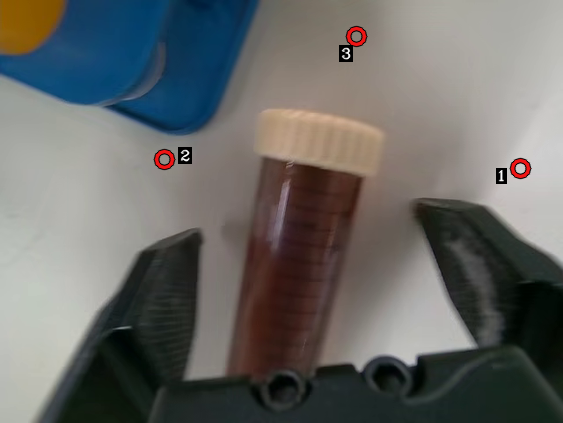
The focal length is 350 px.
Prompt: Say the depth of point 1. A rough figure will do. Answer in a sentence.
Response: It's about 10 cm away.

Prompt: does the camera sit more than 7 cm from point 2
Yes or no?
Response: Yes

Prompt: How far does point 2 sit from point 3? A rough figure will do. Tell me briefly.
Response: About 7 cm, straight-line.

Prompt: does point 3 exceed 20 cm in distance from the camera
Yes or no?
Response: No

